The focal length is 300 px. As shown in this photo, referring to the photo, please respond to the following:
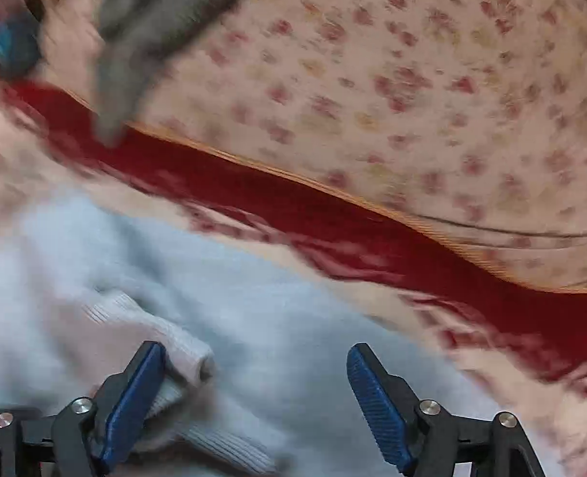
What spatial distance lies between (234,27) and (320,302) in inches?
16.40

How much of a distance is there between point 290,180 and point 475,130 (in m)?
0.254

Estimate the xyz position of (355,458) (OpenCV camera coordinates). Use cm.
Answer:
(3.5, 10.6, 11.4)

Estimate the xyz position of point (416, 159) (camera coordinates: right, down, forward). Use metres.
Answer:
(0.150, -0.097, 0.327)

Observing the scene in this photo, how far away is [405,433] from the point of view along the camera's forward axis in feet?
0.210

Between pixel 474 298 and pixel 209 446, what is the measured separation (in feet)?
1.067

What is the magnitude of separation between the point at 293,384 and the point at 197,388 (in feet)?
0.174

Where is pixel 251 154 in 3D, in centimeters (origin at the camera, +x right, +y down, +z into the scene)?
(-5.4, -11.3, 38.1)

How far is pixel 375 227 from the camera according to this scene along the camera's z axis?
0.343 metres

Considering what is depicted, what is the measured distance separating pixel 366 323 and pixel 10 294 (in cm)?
21.7

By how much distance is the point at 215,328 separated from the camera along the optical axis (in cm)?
14.9

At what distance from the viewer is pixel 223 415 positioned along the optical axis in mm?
101

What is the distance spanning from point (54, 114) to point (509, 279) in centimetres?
83.2

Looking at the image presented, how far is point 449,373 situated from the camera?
0.478 ft

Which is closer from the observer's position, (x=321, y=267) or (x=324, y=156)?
(x=321, y=267)

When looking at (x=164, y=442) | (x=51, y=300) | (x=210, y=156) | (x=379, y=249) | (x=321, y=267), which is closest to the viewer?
(x=164, y=442)

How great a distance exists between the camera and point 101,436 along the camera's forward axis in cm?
5.1

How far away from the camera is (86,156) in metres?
0.416

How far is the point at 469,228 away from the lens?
0.323 metres

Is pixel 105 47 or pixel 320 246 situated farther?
pixel 105 47

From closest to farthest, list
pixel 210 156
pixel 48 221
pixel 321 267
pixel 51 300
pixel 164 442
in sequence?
1. pixel 164 442
2. pixel 51 300
3. pixel 48 221
4. pixel 321 267
5. pixel 210 156

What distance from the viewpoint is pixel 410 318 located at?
25.3 cm

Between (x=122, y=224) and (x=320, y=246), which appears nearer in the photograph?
(x=122, y=224)
